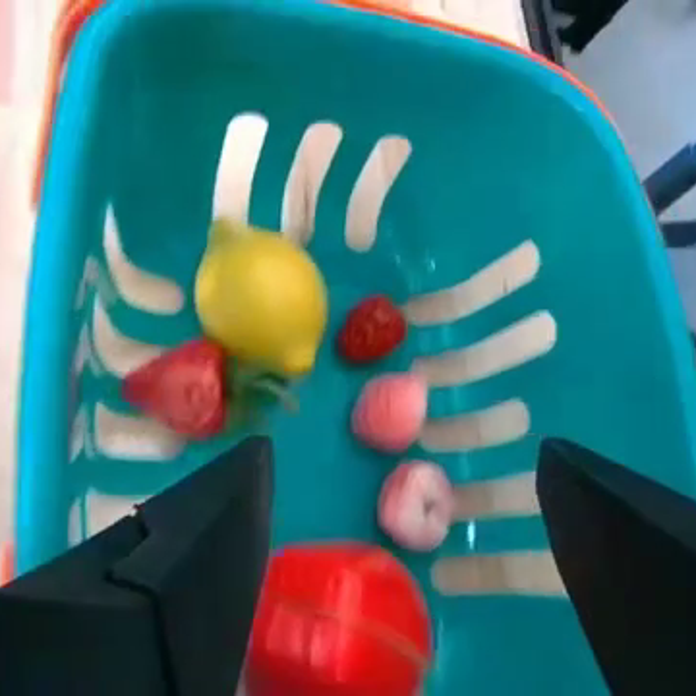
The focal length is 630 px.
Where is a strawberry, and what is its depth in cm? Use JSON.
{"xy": [182, 385], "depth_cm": 19.9}
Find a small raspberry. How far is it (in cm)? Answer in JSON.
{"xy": [374, 329], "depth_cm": 24.1}
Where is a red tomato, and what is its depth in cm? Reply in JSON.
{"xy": [335, 609], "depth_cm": 16.9}
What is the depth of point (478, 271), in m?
0.244
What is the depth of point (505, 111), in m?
0.209
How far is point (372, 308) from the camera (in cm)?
24.2
